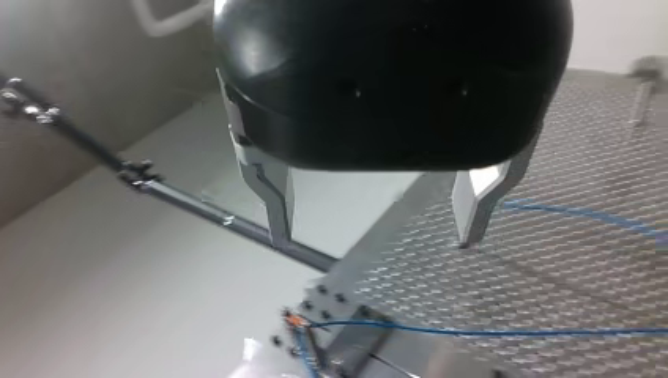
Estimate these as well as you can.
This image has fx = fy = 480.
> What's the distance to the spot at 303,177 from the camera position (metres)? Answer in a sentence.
Relative to the camera, the spot at 303,177 sits at a depth of 2.06 metres.
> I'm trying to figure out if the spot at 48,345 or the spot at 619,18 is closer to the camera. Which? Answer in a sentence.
The nearer to the camera, of the spot at 48,345 and the spot at 619,18, is the spot at 619,18.
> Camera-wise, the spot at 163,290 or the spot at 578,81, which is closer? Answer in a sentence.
Between the spot at 163,290 and the spot at 578,81, the one closer to the camera is the spot at 578,81.
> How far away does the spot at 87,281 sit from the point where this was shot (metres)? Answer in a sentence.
The camera's distance to the spot at 87,281 comes out to 1.81 metres.
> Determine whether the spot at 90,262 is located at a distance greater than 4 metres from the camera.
no
